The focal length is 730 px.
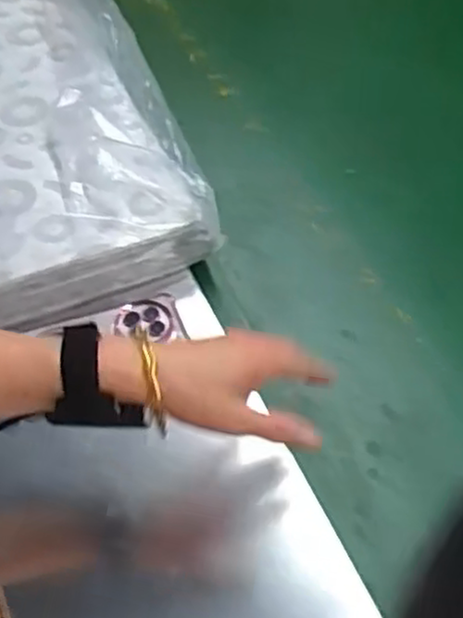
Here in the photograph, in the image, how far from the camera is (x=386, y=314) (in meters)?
0.68

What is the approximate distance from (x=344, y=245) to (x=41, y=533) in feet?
1.31

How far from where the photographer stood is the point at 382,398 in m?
0.63

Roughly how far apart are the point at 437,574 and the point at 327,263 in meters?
0.45

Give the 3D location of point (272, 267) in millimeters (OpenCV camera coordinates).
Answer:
(40, -39, 728)

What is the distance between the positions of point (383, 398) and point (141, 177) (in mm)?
291

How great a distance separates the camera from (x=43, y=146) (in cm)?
71.4

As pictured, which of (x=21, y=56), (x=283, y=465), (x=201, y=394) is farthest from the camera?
(x=21, y=56)

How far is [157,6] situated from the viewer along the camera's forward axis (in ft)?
3.33

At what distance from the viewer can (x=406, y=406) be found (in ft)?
2.04

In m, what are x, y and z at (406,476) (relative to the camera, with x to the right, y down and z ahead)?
(0.136, 0.133, 0.574)

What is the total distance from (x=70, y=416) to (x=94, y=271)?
182mm

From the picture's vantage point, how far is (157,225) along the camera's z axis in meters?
0.63

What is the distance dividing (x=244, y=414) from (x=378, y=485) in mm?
196

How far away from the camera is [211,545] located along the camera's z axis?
540mm

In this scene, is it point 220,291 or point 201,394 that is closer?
point 201,394

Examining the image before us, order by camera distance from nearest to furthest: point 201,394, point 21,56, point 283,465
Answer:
point 201,394 < point 283,465 < point 21,56

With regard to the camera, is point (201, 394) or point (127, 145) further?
point (127, 145)

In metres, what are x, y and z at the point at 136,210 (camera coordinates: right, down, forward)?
(-0.086, -0.086, 0.659)

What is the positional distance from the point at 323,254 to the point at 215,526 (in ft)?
1.01

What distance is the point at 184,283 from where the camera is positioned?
0.69 metres

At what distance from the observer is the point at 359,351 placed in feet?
2.14
